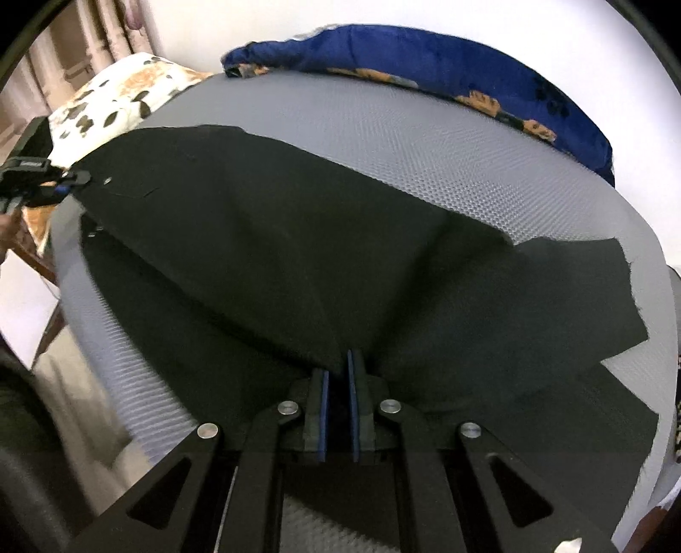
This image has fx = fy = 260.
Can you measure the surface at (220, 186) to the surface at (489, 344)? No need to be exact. approximately 0.21 meters
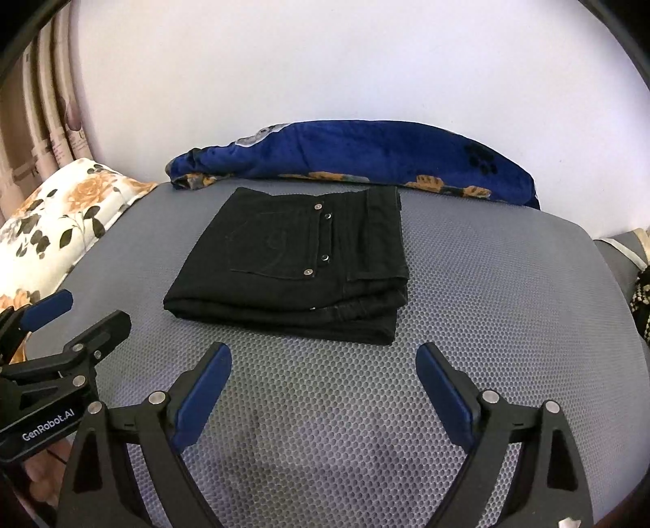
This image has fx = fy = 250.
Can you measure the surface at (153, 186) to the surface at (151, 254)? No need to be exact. approximately 0.32 meters
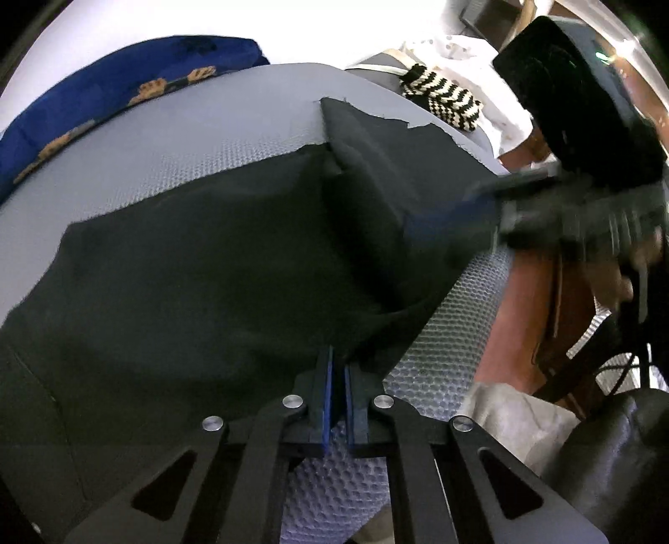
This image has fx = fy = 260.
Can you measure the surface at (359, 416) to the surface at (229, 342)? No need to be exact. approximately 0.08 meters
